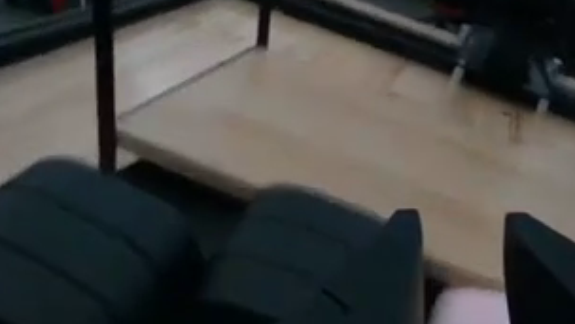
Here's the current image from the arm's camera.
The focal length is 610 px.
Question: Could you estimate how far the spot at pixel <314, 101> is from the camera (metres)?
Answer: 0.465

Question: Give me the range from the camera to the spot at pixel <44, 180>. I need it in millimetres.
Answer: 293

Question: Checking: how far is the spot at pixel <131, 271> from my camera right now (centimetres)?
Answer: 26.1

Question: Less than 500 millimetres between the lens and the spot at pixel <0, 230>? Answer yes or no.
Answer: yes

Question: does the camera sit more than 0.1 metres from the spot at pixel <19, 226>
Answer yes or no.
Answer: yes

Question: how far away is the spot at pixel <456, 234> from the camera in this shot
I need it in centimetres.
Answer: 34.9

